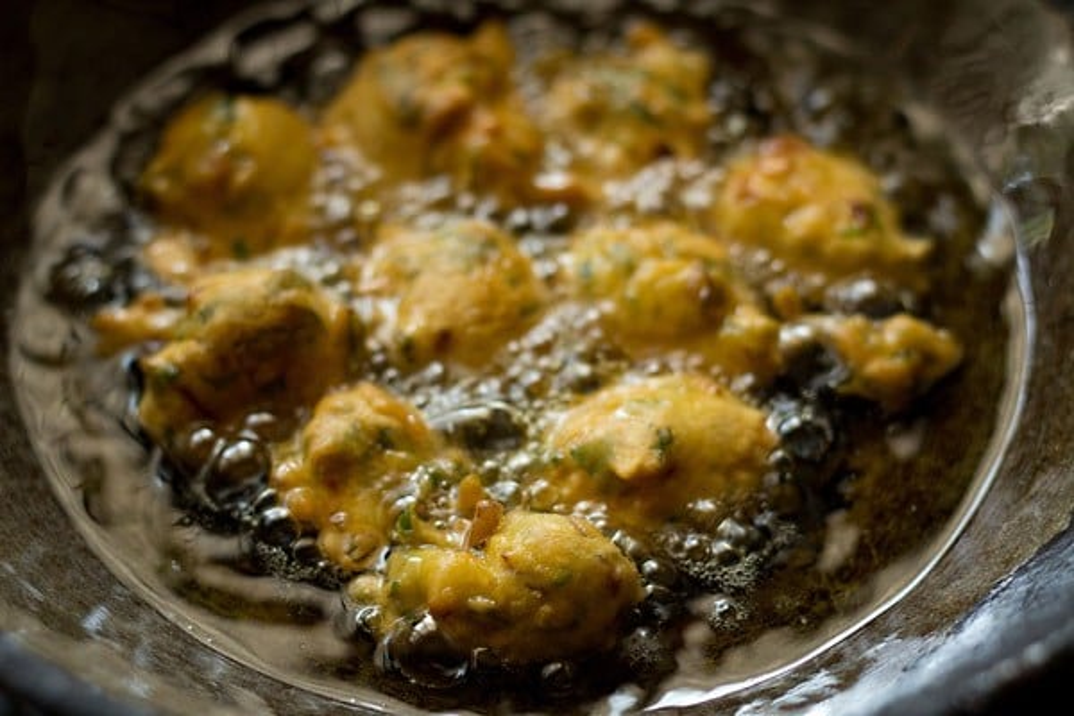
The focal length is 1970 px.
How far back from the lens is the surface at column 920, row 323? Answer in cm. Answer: 41.9 centimetres
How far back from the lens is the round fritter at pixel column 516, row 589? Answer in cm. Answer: 35.7 centimetres
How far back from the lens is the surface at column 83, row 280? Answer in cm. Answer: 43.4 centimetres
